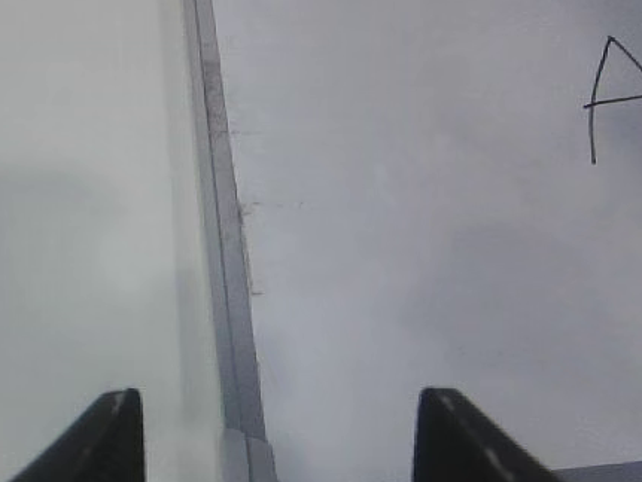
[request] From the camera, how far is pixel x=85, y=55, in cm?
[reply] 40.8 cm
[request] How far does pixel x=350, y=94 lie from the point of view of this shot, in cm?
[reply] 40.8 cm
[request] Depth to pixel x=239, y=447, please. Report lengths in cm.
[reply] 28.3 cm
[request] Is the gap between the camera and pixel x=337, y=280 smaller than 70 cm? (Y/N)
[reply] Y
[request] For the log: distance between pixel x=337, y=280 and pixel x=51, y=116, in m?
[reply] 0.177 m
